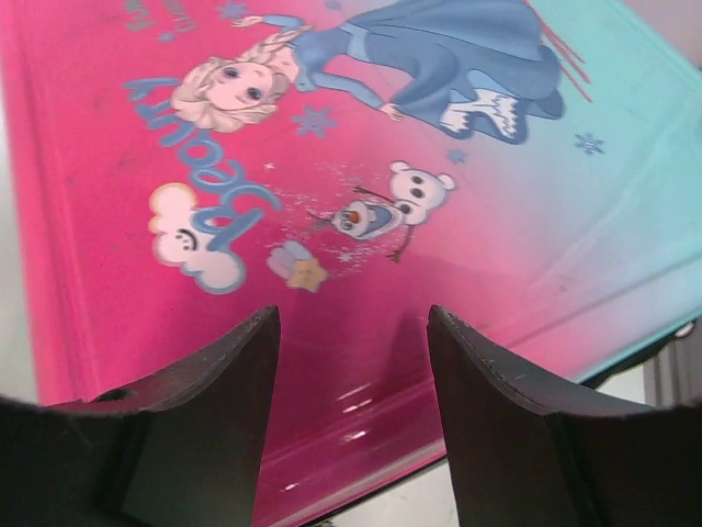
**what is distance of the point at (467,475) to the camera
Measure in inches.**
3.8 inches

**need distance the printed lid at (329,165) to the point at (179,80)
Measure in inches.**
3.8 inches

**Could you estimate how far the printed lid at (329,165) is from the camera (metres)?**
0.204 metres

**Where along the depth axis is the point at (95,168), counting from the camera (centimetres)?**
19.8 centimetres

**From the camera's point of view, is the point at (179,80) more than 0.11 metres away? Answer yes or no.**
yes

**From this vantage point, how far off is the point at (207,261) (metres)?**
0.178 metres

